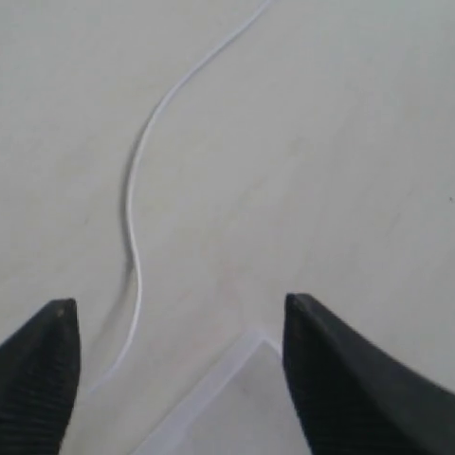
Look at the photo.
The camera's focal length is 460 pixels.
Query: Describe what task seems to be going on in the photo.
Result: A gripper seems to be held open over a pale surface, perhaps to handle something lying on it.
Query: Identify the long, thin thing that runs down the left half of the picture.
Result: It is a thin white strand that looks like a cord or cable.
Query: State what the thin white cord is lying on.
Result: A pale, flat surface
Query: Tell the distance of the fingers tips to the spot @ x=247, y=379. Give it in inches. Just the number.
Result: 2.9
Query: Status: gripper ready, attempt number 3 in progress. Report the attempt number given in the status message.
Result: The attempt number is 3.
